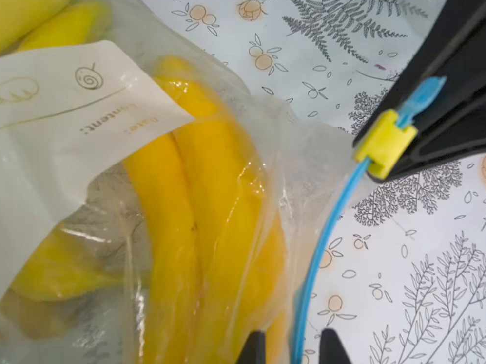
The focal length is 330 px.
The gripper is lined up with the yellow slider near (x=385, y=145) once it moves 24 mm to the right and 54 mm up.
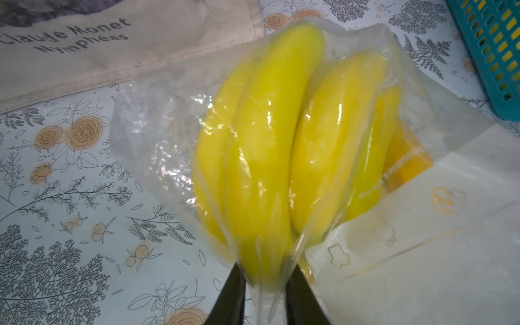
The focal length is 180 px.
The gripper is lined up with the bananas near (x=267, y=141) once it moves 2 mm to the right and 61 mm up.
